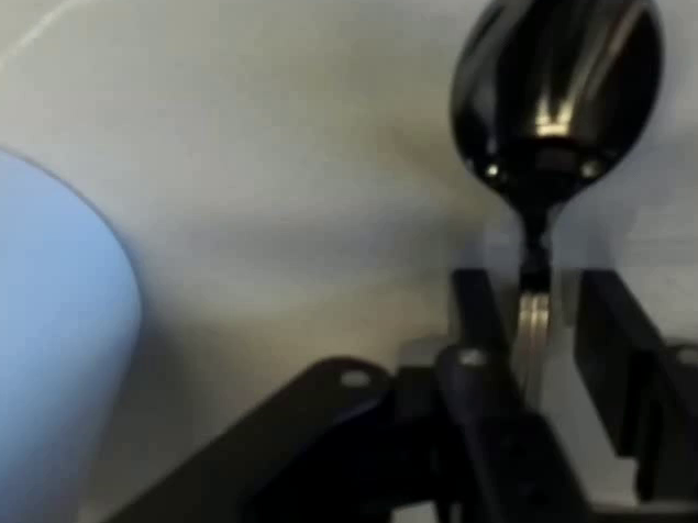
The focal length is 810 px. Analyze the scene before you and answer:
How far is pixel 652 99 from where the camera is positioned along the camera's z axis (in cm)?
13.8

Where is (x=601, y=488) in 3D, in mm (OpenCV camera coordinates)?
(62, 56, 198)

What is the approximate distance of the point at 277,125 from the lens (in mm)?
152

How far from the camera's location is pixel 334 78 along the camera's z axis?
0.145 m

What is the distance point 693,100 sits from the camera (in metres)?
0.143

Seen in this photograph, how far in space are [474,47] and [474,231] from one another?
0.129ft

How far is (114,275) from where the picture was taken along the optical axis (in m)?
0.160

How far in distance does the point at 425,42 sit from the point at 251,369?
0.284 feet

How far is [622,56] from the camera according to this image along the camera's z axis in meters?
0.132

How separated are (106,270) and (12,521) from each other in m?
0.055

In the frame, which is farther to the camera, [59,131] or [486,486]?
[59,131]

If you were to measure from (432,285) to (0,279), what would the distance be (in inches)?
3.26

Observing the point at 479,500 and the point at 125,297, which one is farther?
the point at 125,297

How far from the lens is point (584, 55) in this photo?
13.1 centimetres

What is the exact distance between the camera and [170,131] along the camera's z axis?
154 millimetres

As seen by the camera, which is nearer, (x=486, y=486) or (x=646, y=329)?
(x=486, y=486)

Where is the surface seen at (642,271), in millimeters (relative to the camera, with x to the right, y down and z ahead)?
(61, 2, 165)

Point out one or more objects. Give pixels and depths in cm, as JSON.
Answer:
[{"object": "spoon", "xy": [558, 66], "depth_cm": 13.2}]
